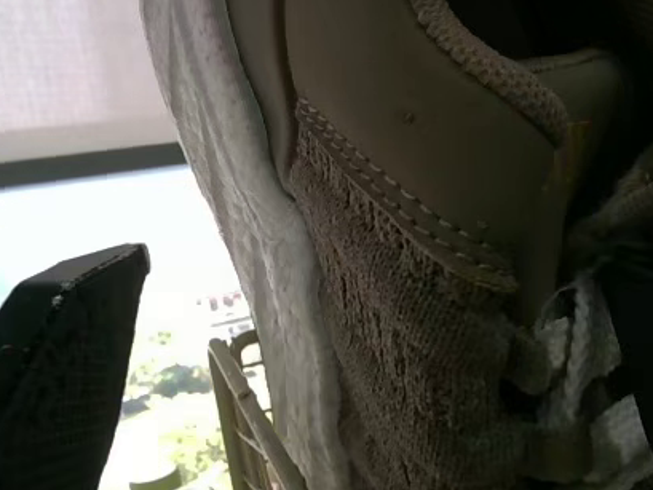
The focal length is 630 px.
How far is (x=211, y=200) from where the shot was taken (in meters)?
0.139

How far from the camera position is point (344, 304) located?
3.75 inches

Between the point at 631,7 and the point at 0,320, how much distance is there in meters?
0.090

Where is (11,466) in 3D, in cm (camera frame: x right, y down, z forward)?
(-3.2, 2.2, 6.3)

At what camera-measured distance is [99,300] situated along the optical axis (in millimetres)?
81

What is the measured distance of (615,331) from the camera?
0.306 ft

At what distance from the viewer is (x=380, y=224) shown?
3.22 inches

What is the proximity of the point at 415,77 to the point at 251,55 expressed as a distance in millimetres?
44

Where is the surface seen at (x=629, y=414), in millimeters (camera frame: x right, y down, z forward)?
(45, 25, 96)

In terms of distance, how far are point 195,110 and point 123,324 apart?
5.7 centimetres

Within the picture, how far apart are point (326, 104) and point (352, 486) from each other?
2.69 inches

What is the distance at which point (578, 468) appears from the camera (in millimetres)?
94

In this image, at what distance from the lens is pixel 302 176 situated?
10.0 cm

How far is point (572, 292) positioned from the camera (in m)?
0.094

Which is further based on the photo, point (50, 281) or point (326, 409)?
point (326, 409)

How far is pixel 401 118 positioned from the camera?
7.7 centimetres

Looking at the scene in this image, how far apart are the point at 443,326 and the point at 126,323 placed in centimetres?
4.5

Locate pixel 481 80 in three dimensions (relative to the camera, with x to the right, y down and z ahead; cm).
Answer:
(1.7, -1.9, 7.0)

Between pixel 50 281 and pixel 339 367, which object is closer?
pixel 50 281

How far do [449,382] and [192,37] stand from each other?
3.19 inches
